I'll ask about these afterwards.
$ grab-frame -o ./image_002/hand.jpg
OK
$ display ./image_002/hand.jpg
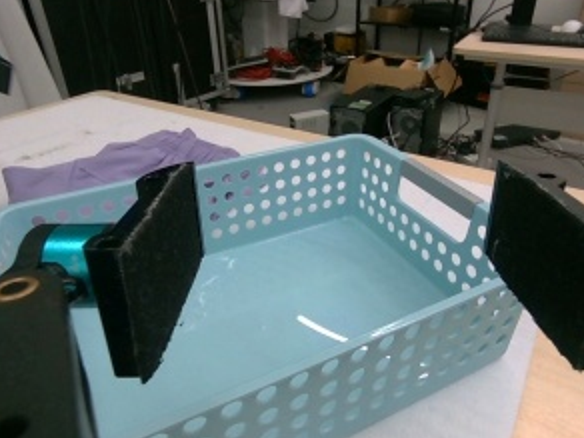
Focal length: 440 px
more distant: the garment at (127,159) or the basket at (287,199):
the garment
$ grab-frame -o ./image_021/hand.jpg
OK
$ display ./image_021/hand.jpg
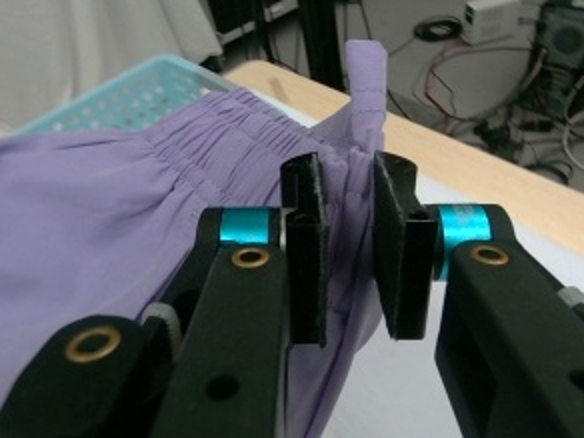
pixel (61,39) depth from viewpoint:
1.50 m
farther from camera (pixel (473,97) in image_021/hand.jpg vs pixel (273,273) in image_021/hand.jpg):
pixel (473,97) in image_021/hand.jpg
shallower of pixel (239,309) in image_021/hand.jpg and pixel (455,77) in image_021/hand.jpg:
pixel (239,309) in image_021/hand.jpg
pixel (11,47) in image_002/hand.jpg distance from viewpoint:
1.73 m
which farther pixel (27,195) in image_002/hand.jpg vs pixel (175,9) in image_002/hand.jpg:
pixel (175,9) in image_002/hand.jpg
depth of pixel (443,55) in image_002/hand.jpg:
2.99 m
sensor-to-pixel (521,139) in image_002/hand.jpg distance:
2.25 m
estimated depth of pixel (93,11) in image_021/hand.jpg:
1.47 m
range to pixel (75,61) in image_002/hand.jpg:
1.81 m
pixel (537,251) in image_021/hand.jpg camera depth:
0.32 m
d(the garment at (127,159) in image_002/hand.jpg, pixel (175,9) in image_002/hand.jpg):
2.01 m
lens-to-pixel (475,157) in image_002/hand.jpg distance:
2.09 m
